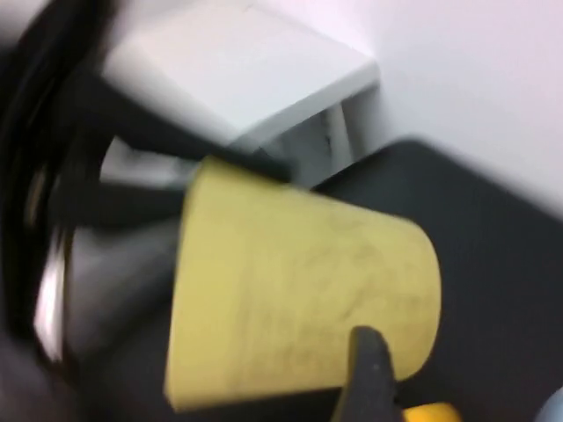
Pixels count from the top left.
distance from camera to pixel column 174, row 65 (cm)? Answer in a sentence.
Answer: I'd say 92.3 cm.
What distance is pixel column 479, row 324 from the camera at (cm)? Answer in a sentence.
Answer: It's about 53.4 cm away.
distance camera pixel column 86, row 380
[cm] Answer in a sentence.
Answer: I'd say 62.5 cm.
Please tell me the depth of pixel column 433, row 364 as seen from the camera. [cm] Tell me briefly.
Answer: Roughly 52.0 cm.
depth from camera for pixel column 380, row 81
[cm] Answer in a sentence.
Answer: That's 79.7 cm.
